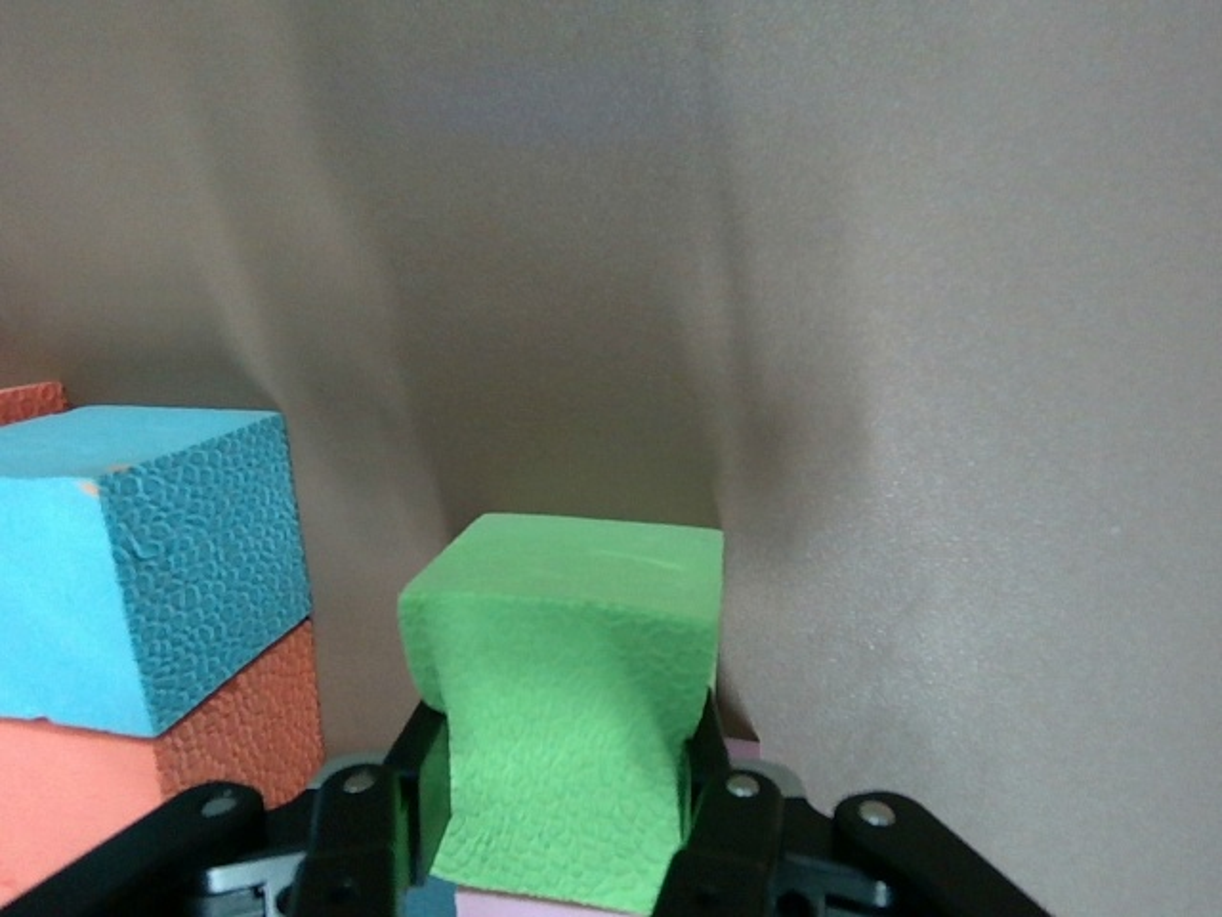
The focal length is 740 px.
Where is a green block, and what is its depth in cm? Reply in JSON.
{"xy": [562, 635], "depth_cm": 13.1}
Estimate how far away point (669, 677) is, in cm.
13.1
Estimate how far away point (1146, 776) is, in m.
0.177
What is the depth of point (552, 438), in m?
0.181
